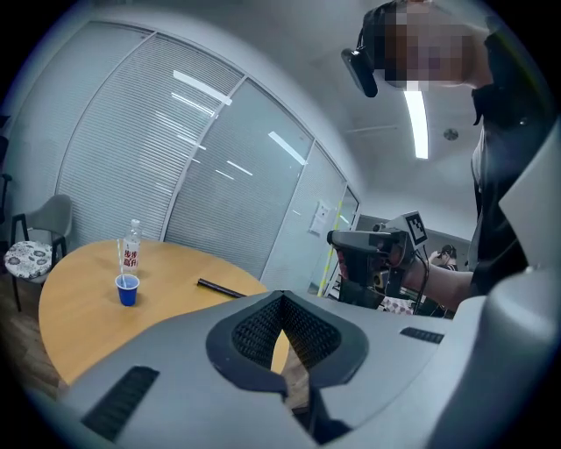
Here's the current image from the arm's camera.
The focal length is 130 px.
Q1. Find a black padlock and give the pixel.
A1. not visible

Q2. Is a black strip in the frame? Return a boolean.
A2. true

